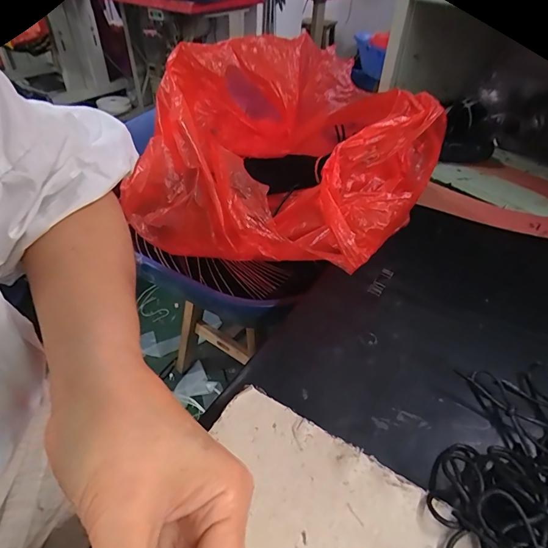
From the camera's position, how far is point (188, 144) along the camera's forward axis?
38.3cm

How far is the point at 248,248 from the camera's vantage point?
356 millimetres

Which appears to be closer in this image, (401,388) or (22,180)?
(22,180)

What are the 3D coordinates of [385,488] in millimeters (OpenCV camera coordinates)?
(62, 119, 210)

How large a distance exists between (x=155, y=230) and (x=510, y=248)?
0.42 metres

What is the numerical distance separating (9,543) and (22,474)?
0.04m

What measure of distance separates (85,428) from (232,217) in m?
0.25

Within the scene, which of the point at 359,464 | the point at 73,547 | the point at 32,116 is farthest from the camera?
the point at 73,547

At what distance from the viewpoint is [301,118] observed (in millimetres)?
477

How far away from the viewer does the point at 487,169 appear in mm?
573

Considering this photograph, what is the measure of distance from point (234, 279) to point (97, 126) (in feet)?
0.81

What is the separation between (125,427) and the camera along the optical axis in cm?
14.3

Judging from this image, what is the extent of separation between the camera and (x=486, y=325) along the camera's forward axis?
0.34 m

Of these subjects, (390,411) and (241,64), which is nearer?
(390,411)

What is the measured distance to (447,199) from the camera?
1.610 ft

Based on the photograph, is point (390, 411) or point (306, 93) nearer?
point (390, 411)

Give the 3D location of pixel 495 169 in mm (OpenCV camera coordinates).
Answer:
(335, -158, 570)

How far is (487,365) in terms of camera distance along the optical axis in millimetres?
306

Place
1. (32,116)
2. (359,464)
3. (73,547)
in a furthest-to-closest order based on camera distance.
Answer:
(73,547) → (32,116) → (359,464)

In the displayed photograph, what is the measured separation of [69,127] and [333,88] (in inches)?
10.30

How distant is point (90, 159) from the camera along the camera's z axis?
0.27 meters

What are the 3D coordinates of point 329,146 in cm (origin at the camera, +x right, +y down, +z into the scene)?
(7.0, -16.2, 48.1)

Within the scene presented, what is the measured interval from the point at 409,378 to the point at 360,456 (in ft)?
0.32
